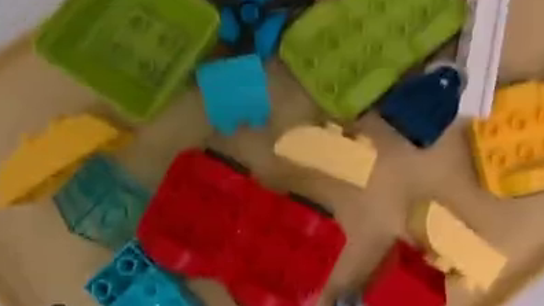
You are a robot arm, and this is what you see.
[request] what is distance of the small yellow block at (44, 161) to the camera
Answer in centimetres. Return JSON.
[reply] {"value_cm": 25.3}
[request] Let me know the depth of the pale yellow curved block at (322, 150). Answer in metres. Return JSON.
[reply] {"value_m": 0.261}
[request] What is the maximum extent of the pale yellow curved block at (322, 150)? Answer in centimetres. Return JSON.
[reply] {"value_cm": 4.6}
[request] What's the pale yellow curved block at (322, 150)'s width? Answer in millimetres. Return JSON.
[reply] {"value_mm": 24}
